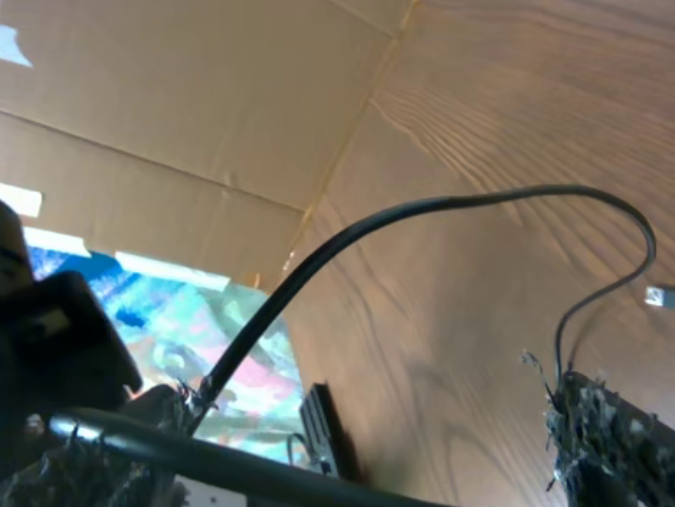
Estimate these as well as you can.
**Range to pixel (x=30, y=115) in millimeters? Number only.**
793

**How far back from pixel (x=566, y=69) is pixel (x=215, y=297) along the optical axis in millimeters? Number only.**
592

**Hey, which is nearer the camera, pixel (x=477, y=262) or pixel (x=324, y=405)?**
pixel (x=477, y=262)

